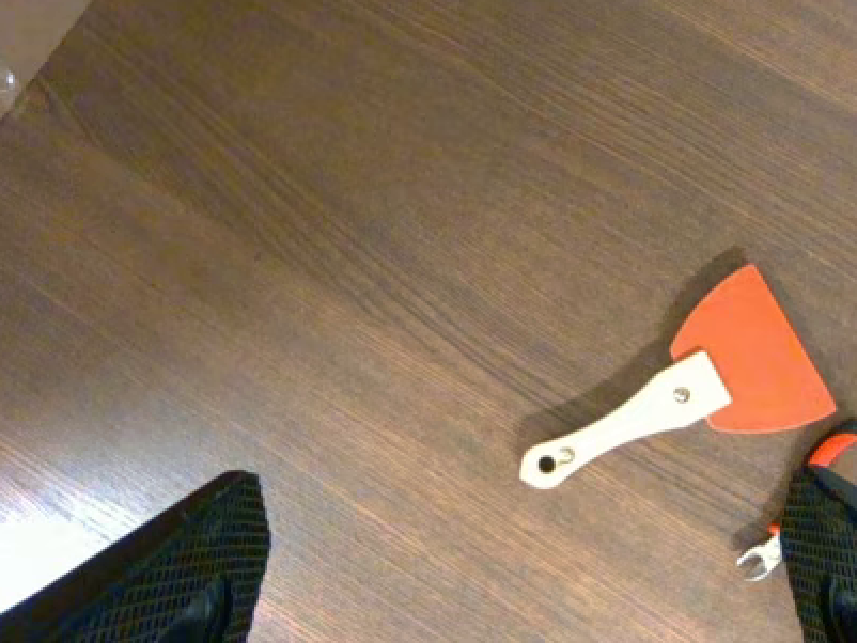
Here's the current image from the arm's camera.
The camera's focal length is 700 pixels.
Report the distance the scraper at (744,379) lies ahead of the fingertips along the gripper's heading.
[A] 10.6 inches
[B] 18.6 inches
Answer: A
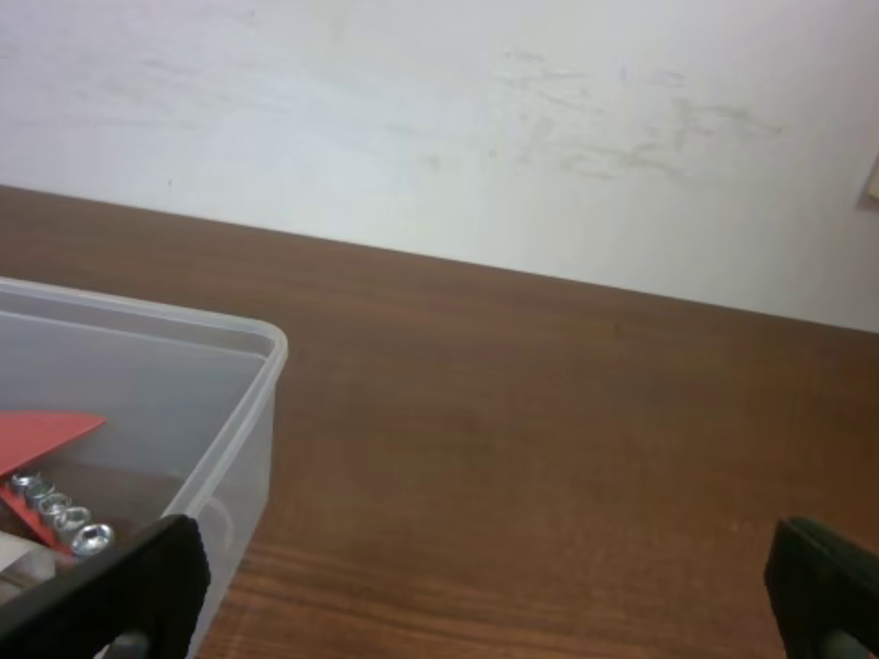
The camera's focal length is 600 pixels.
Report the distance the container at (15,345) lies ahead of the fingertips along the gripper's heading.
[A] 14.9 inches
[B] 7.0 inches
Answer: B
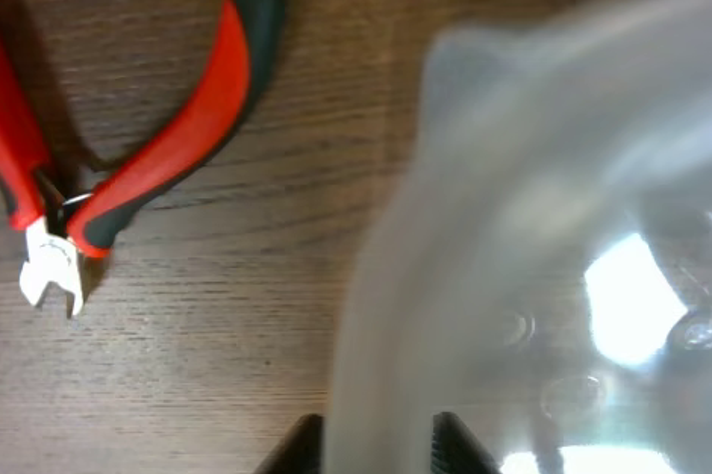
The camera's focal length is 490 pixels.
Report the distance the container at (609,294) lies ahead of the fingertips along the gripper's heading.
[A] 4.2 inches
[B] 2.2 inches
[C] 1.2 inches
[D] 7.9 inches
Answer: B
